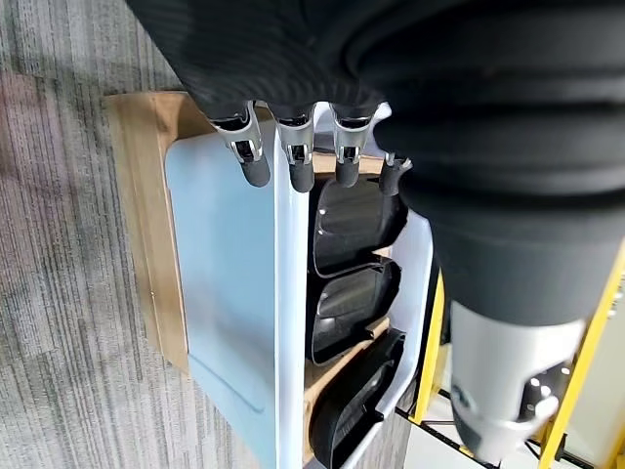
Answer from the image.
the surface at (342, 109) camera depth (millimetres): 131
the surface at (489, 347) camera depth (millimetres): 63
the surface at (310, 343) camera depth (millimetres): 404
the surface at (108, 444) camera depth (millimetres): 657
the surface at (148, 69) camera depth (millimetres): 576
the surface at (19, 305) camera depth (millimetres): 500
